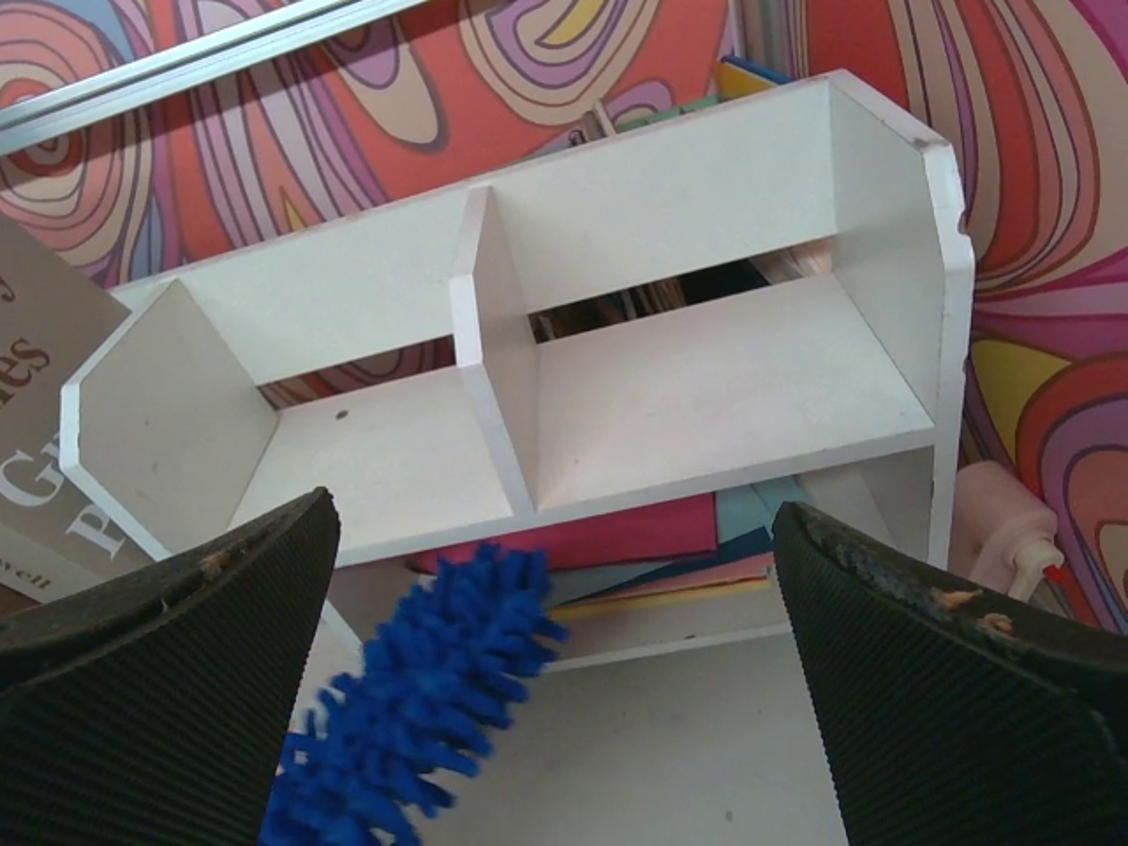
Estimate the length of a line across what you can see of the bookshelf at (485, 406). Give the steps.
True size ≈ 38.6 cm
Endpoints: (86, 493), (970, 301)
Size in pixels = √((970 − 86)² + (493 − 301)²) = 905 px
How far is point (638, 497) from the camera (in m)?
0.329
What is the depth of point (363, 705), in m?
0.302
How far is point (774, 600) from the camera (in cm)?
41.0
